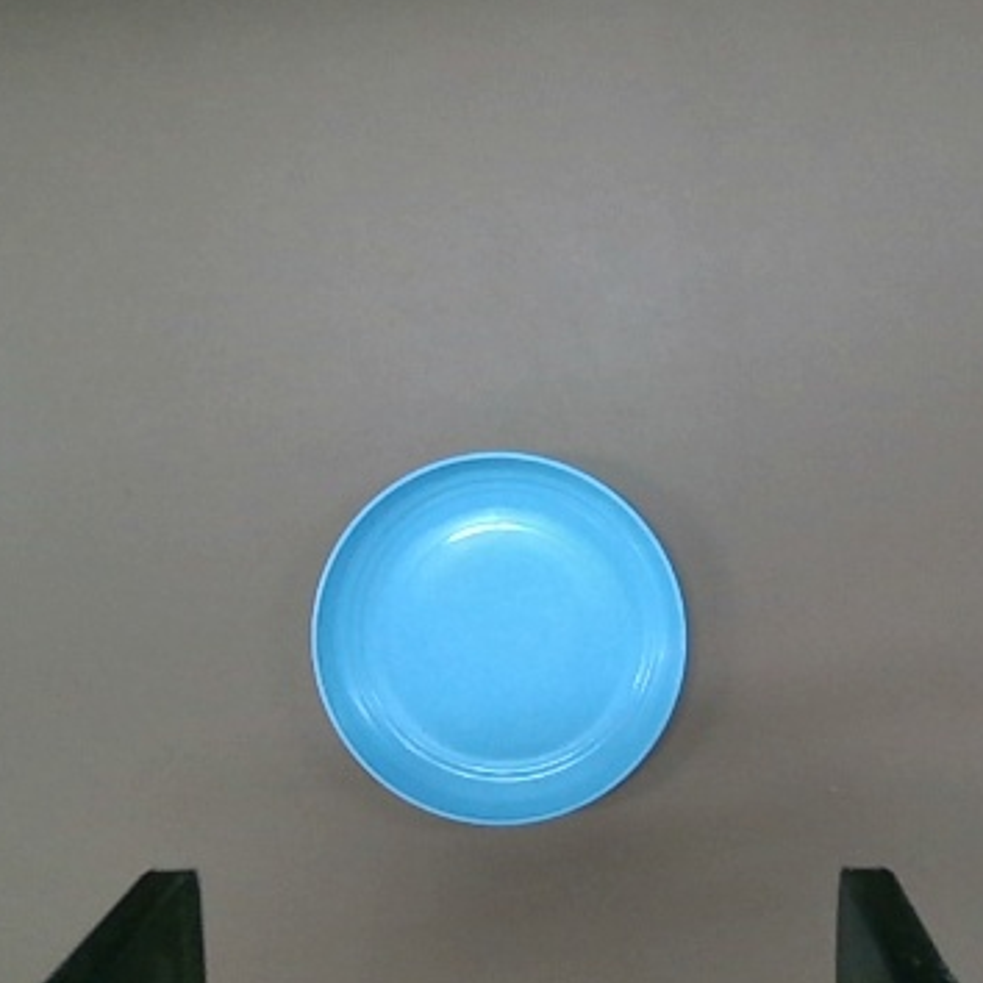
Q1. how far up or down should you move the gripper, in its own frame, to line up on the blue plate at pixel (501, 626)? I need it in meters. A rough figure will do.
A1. down 0.05

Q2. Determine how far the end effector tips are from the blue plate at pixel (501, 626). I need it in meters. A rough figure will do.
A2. 0.42

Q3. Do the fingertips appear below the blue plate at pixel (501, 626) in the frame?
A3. yes

